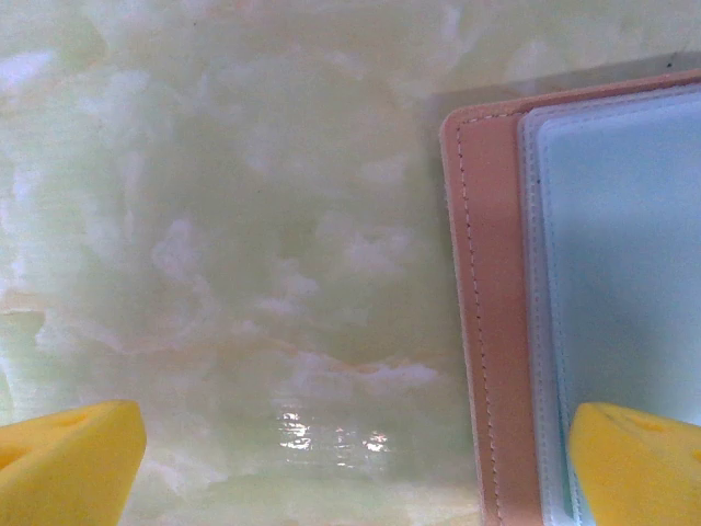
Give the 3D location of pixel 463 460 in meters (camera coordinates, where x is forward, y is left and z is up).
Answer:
(0.105, -0.028, -0.049)

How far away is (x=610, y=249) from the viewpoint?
86 millimetres

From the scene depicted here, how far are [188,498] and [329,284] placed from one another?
0.229ft

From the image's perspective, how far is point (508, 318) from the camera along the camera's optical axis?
0.092 meters

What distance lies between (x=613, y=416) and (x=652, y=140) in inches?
2.08

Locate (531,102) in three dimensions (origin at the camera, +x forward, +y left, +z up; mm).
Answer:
(91, -38, 34)

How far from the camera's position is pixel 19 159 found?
0.362ft

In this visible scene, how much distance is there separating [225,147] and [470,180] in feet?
0.192

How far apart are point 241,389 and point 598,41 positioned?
116mm

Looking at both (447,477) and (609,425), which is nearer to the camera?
(609,425)

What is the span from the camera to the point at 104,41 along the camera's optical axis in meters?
0.105

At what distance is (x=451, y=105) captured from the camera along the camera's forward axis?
9.8cm

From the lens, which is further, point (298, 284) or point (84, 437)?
point (298, 284)

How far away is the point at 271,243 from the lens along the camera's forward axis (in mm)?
105

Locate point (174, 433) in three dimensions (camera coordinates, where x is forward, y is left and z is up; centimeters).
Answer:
(11.3, 4.6, -4.5)

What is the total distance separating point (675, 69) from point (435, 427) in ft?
0.318

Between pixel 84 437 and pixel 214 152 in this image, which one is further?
pixel 214 152

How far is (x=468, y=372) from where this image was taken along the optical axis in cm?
10.2

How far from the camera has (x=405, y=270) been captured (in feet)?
0.336

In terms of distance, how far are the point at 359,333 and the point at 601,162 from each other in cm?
6.3

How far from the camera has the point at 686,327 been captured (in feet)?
0.287
